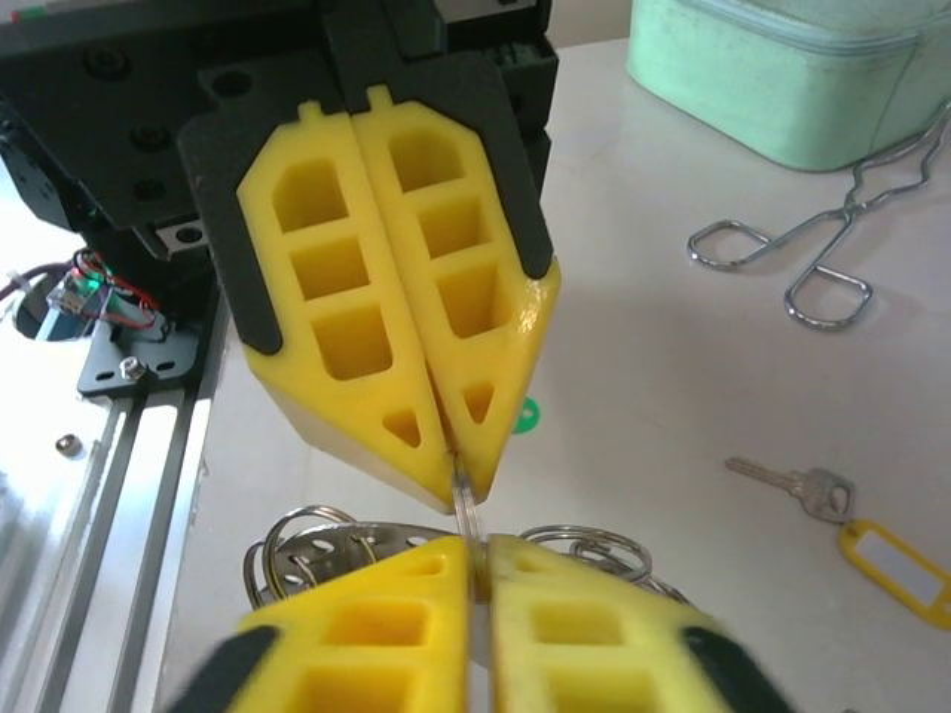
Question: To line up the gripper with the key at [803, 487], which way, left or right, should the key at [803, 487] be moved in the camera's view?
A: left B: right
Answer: A

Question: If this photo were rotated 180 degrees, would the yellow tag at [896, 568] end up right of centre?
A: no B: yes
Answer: A

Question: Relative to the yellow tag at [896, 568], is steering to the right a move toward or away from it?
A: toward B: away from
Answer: A

